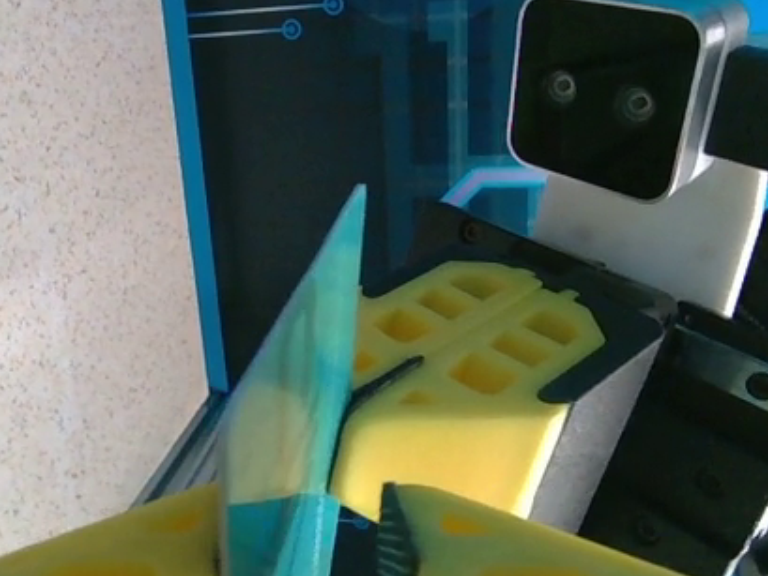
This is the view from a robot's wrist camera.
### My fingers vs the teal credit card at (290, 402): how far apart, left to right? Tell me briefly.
Estimate: 0.3 centimetres to the left.

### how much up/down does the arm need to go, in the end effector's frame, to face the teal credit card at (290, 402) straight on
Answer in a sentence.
It's 2.0 centimetres up.

